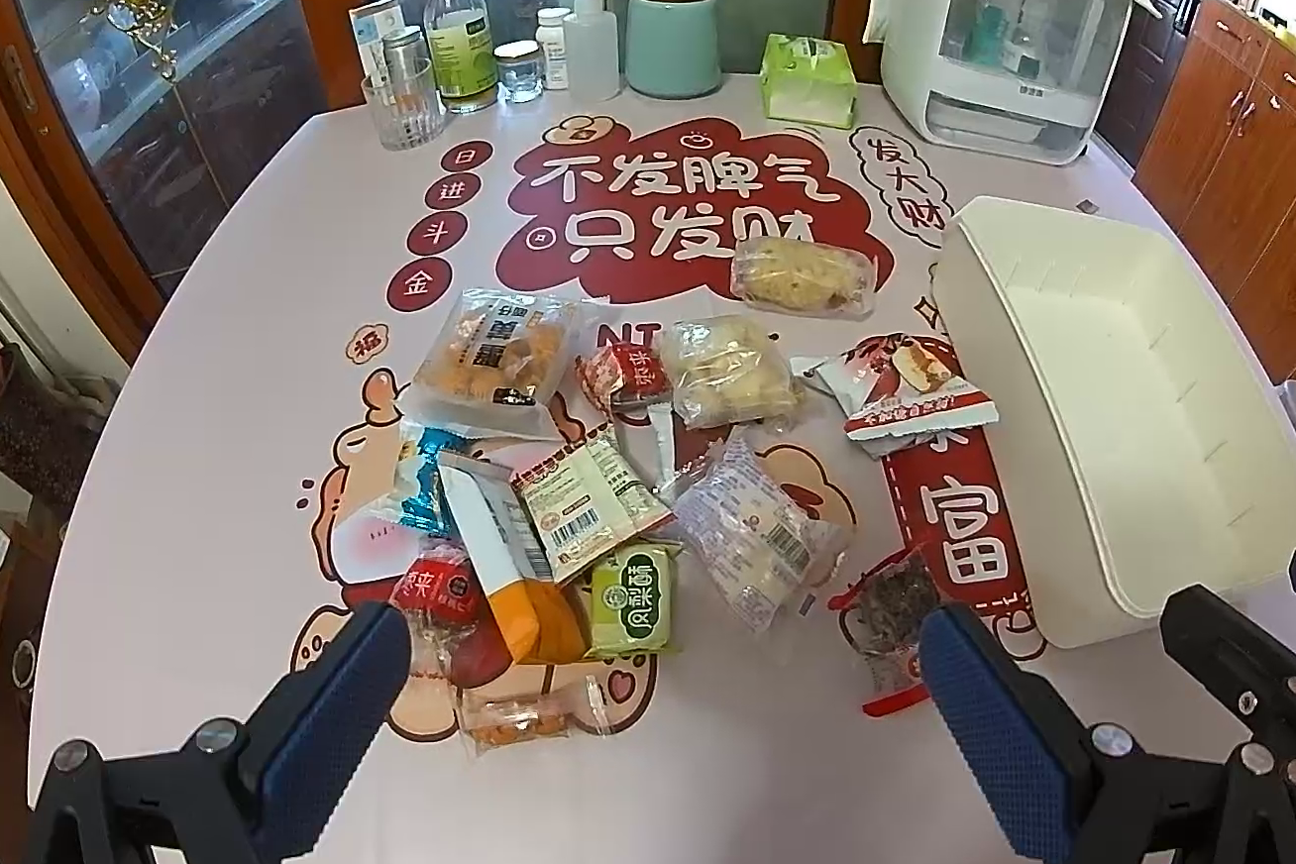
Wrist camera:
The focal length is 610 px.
Splitting the photo down the middle, which half would be wrong to throw away if the part of the white rectangular bin located at (1154, 467) is needed, right or left? right
If the arm's fingers were set just wide enough for the green tissue pack, would they be too wide for the red snack packet located at (620, 378)? yes
If the photo were rotated a quarter turn counterclockwise, would the white rectangular bin located at (1154, 467) end up nearer the bottom or top? top
Counting pixel rows from the top of the image, which of the green tissue pack or the red snack packet located at (620, 378) has the higher row index? the red snack packet
